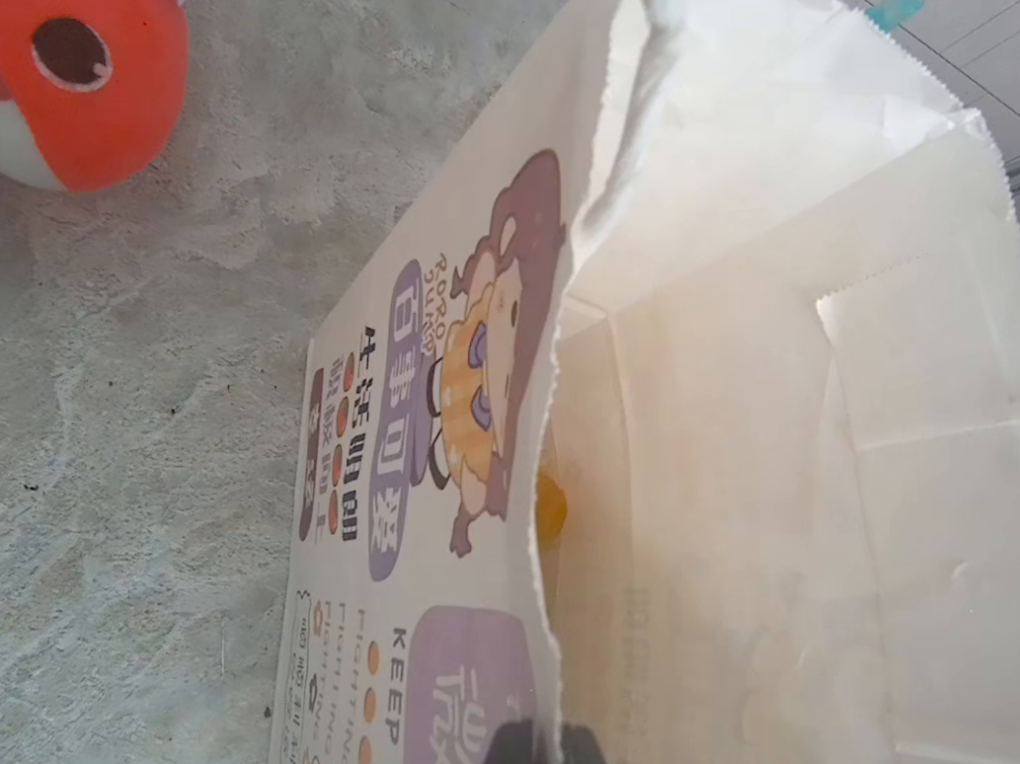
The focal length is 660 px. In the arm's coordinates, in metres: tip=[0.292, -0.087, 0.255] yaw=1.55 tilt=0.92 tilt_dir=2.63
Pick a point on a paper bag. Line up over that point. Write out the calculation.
Paper bag: at (817, 573)
Spot straight below the gripper: (442, 715)
Gap right in the image ≈ 0.135 m
Gap up in the image ≈ 0.025 m
Image right, in the arm's axes = (cos(yaw), sin(yaw)) = (cos(1.55), sin(1.55)) = (0.021, 1.000)
Image up, in the arm's axes = (-sin(yaw), cos(yaw)) = (-1.000, 0.021)
Move = gap right · image right + gap up · image up = 0.135 · (0.021, 1.000) + 0.025 · (-1.000, 0.021) = (-0.022, 0.136) m
New position = tip + move = (0.292, -0.087) + (-0.022, 0.136) = (0.270, 0.049) m
Distance to move = √((-0.022)² + 0.136²) = 0.138 m
Lined up before moving (within 0.02 m)? 0.138 ≥ 0.02, so no
